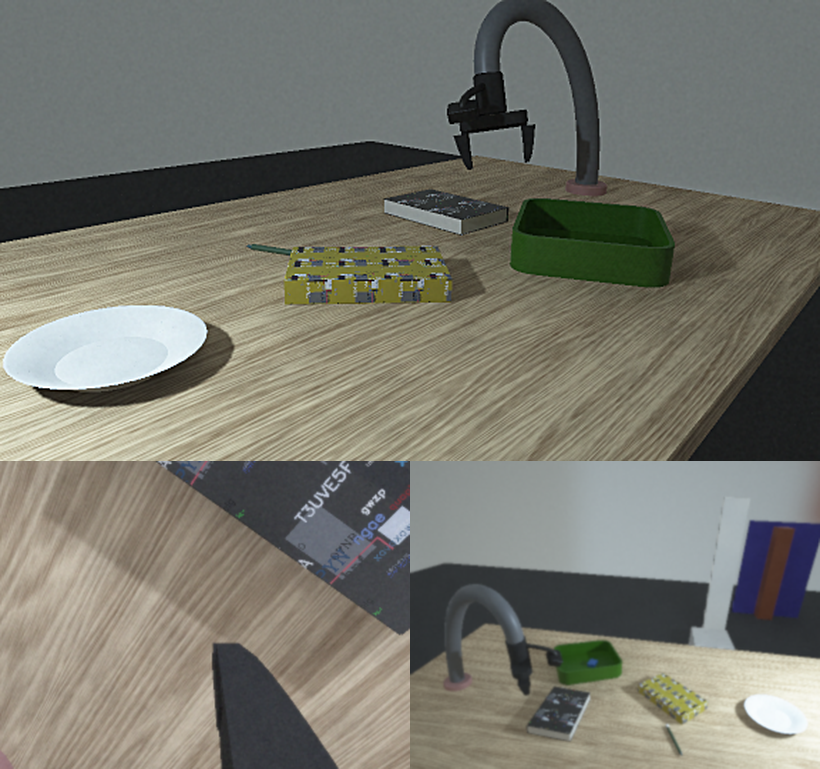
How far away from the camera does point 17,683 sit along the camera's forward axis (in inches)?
10.74

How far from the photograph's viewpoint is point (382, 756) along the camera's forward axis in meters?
0.25

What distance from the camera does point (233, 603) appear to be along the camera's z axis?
0.21m

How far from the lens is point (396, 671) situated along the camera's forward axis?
212mm

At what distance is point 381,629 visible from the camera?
20.0 cm
